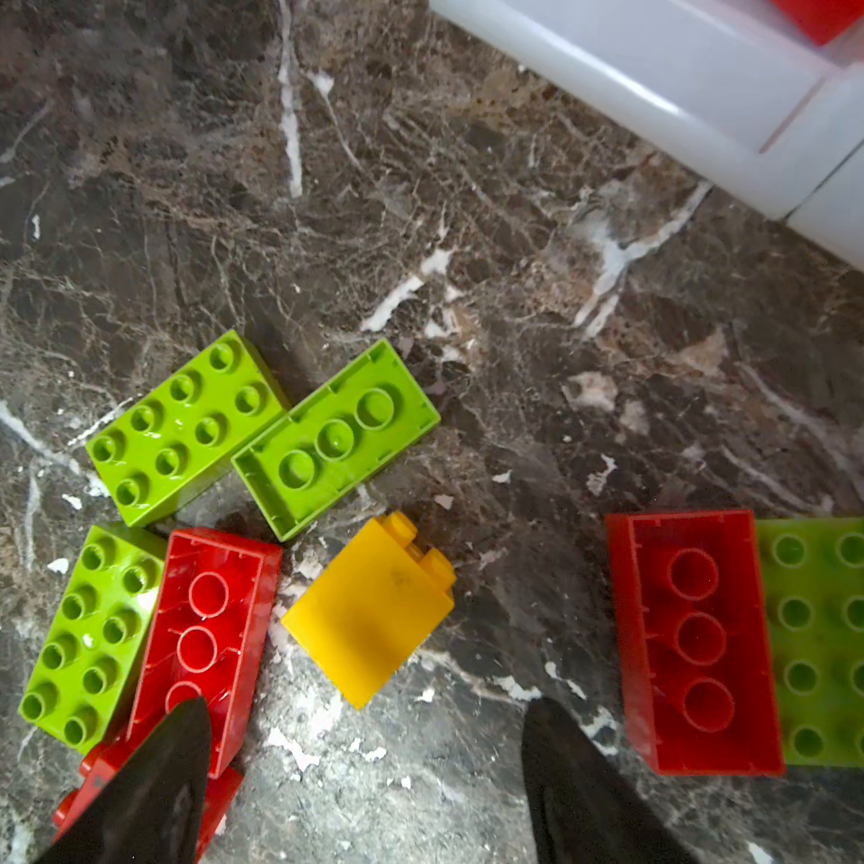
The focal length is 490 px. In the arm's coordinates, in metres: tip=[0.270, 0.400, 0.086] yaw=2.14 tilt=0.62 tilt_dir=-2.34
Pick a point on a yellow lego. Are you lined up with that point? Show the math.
Yellow lego: at (379, 598)
Going straight down, the gripper lands at: (380, 665)
Offset right in the image ≈ 0.000 m
Offset up in the image ≈ 0.017 m
Image right, in the arm's axes = (cos(yaw), sin(yaw)) = (cos(2.14), sin(2.14)) = (-0.539, 0.842)
Image up, in the arm's axes = (-sin(yaw), cos(yaw)) = (-0.842, -0.539)
Move = offset right × image right + offset up × image up = 0.000 × (-0.539, 0.842) + 0.017 × (-0.842, -0.539) = (-0.014, -0.009) m
Goal = tip + move = (0.270, 0.400) + (-0.014, -0.009) = (0.256, 0.391) m
Distance to move = √((-0.014)² + (-0.009)²) = 0.017 m
Lined up (within 0.02 m)? 0.017 < 0.02, so yes
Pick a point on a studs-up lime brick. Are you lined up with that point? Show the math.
Studs-up lime brick: at (163, 451)
Going straight down, the gripper lands at: (380, 665)
Offset right in the image ≈ -0.070 m
Offset up in the image ≈ 0.058 m
Image right, in the arm's axes = (cos(yaw), sin(yaw)) = (cos(2.14), sin(2.14)) = (-0.539, 0.842)
Image up, in the arm's axes = (-sin(yaw), cos(yaw)) = (-0.842, -0.539)
Move = offset right × image right + offset up × image up = -0.070 × (-0.539, 0.842) + 0.058 × (-0.842, -0.539) = (-0.011, -0.090) m
Goal = tip + move = (0.270, 0.400) + (-0.011, -0.090) = (0.259, 0.310) m
Distance to move = √((-0.011)² + (-0.090)²) = 0.091 m
Lined up (within 0.02 m)? 0.091 ≥ 0.02, so no
